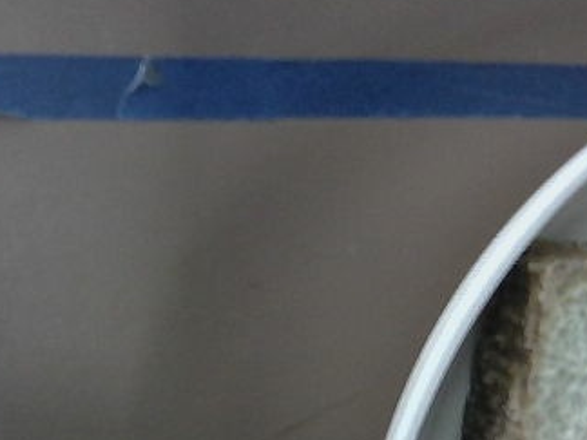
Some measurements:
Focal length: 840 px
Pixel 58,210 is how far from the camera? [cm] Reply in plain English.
The camera is separated from pixel 58,210 by 14 cm.

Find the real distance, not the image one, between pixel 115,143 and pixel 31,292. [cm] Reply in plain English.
As the crow flies, pixel 115,143 to pixel 31,292 is 3 cm.

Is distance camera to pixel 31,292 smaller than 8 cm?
No

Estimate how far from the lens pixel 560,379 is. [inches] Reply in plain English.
Pixel 560,379 has a depth from the camera of 6 in.

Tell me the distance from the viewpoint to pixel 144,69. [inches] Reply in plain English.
Pixel 144,69 has a depth from the camera of 5 in.

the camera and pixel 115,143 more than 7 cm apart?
Yes

